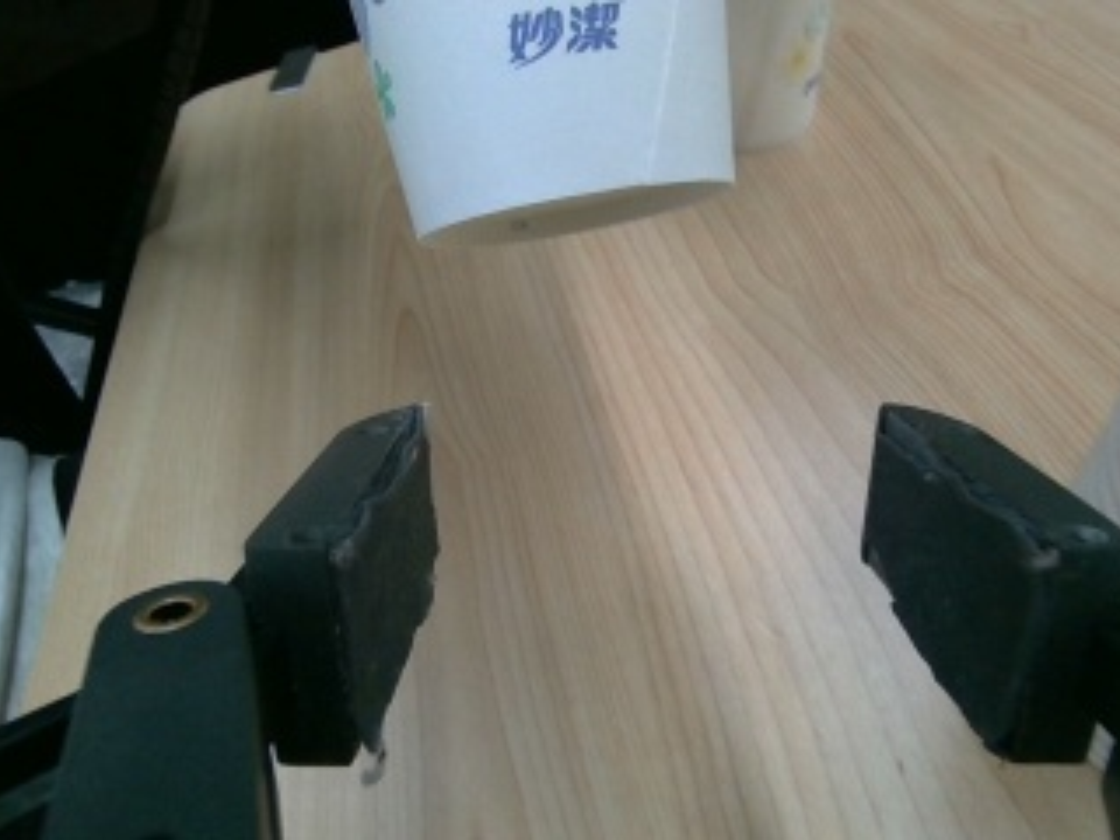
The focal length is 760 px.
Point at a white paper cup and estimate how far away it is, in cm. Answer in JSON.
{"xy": [551, 96], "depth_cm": 10.2}
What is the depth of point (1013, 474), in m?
0.079
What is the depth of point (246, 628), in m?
0.064
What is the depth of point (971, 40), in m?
0.331
